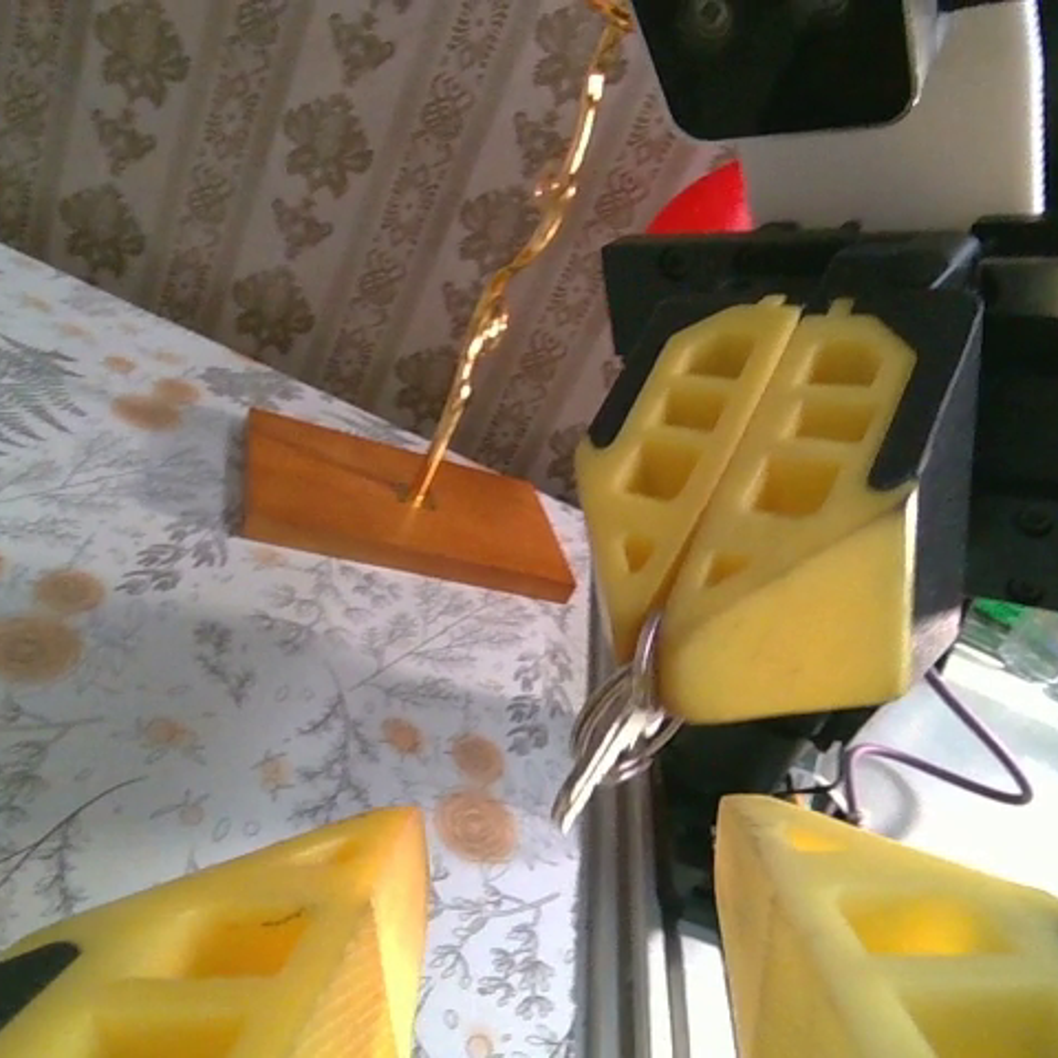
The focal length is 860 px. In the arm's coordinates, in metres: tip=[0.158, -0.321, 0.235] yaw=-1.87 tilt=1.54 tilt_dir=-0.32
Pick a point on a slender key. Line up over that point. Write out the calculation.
Slender key: at (616, 752)
Spot straight below the gripper: below the picture
Gap right in the picture ≈ 0.009 m
Gap up in the picture ≈ 0.023 m
Picture right, in the arm's axes = (cos(yaw), sin(yaw)) = (cos(-1.87), sin(-1.87)) = (-0.295, -0.956)
Picture up, in the arm's axes = (-sin(yaw), cos(yaw)) = (0.956, -0.295)
Move = gap right × picture right + gap up × picture up = 0.009 × (-0.295, -0.956) + 0.023 × (0.956, -0.295) = (0.019, -0.015) m
Goal = tip + move = (0.158, -0.321) + (0.019, -0.015) = (0.177, -0.336) m
Length of the move = √(0.019² + (-0.015)²) = 0.024 m
Already lined up (within 0.02 m)? 0.024 ≥ 0.02, so no
